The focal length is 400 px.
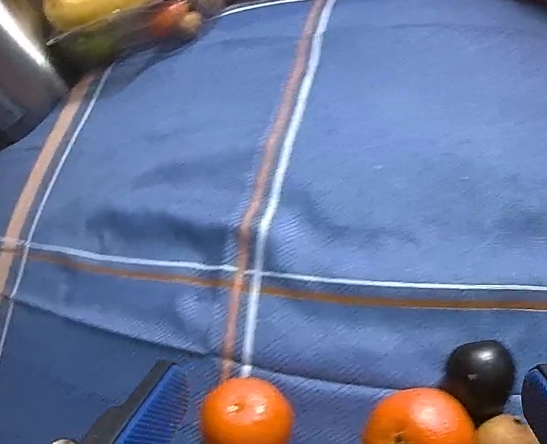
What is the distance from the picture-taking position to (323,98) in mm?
228

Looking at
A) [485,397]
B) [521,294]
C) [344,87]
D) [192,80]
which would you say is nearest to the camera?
[485,397]

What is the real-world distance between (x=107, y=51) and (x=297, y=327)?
314 millimetres

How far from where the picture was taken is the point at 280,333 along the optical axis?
17.3 centimetres

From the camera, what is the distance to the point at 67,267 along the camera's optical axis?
241 mm

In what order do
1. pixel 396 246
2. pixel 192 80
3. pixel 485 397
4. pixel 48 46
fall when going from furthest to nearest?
pixel 48 46, pixel 192 80, pixel 396 246, pixel 485 397

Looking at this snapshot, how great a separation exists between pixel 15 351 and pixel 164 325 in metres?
0.138

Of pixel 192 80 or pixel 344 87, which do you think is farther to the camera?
pixel 192 80

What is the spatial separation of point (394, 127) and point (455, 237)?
70 mm

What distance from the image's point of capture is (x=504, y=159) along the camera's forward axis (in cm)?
17.1

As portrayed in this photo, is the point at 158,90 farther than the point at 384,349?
Yes

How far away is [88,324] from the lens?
214mm

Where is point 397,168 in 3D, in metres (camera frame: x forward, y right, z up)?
(0.189, 0.060, 0.027)

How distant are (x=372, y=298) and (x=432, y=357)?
36 mm

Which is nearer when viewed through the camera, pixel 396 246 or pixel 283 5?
pixel 396 246

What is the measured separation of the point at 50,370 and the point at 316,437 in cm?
17.0

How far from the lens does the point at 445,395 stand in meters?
0.120

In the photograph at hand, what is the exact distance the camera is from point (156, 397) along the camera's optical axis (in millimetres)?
96

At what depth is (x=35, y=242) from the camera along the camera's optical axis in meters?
0.267

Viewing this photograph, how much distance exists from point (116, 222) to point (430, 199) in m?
0.183

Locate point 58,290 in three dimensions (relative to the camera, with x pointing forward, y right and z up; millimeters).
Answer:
(236, -144, -42)

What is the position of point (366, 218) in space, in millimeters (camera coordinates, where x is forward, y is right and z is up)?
(183, 43, 2)

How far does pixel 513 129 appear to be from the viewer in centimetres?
17.6
